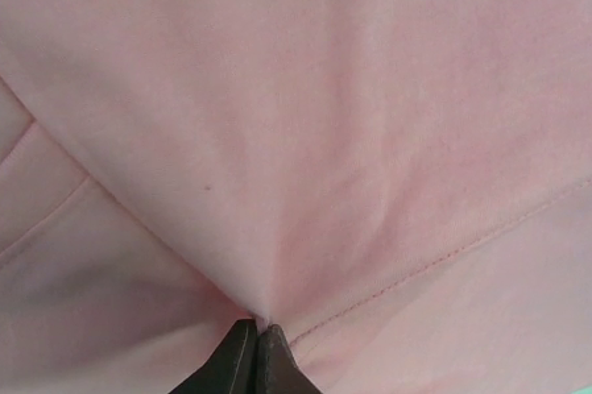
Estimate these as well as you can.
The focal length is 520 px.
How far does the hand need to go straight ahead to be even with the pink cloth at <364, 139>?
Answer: 1.3 inches
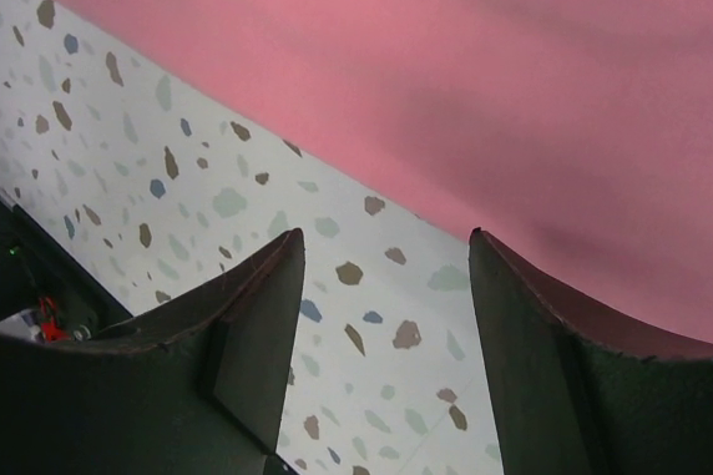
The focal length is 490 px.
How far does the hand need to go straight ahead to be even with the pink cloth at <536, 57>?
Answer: 1.9 inches
